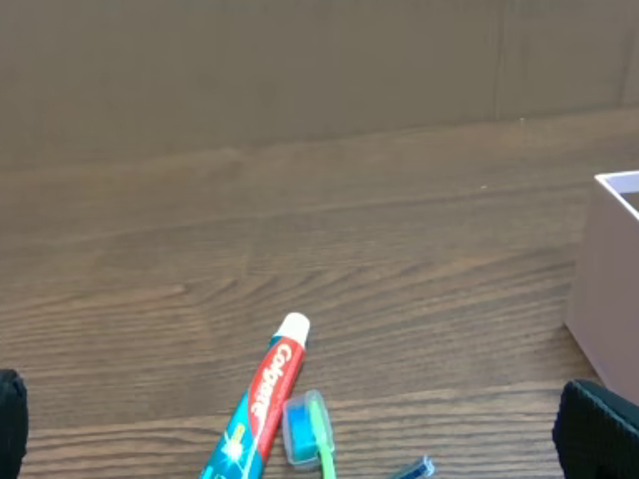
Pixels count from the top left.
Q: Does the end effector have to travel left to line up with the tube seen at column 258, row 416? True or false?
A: True
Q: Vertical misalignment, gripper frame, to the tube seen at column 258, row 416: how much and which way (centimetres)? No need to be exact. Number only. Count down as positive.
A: 14
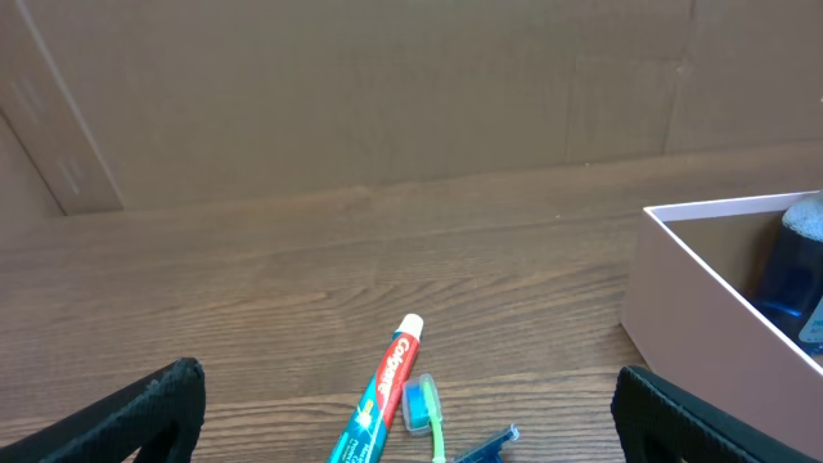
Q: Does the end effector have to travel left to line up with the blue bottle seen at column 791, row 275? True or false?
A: False
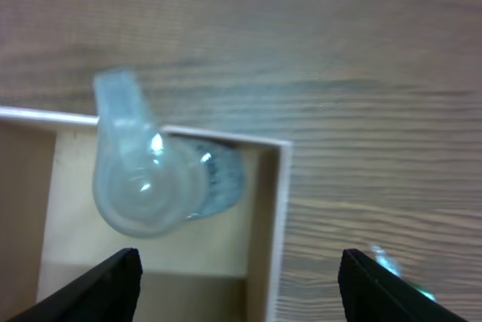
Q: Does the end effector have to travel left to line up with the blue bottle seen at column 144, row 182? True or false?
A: True
